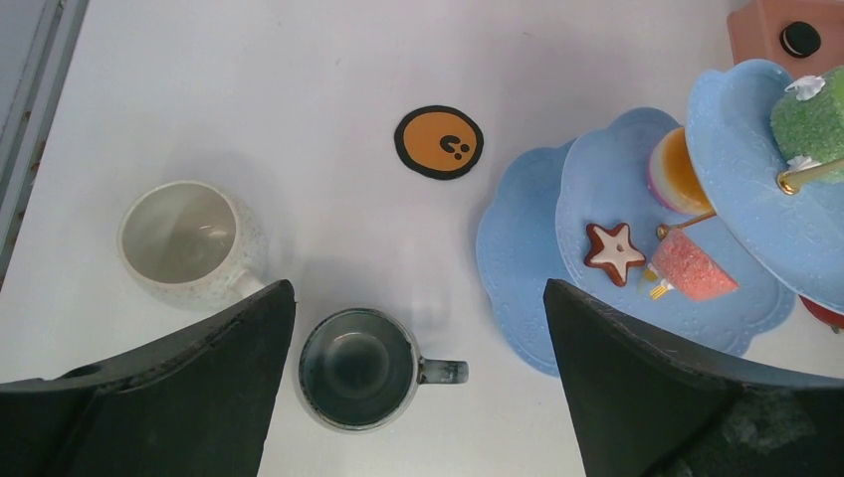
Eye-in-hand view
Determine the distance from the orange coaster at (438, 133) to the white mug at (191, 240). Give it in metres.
0.248
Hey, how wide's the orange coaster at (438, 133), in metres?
0.087
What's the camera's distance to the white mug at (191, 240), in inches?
14.0
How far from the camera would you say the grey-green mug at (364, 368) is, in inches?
14.1
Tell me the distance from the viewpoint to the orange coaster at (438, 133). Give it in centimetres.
43.2
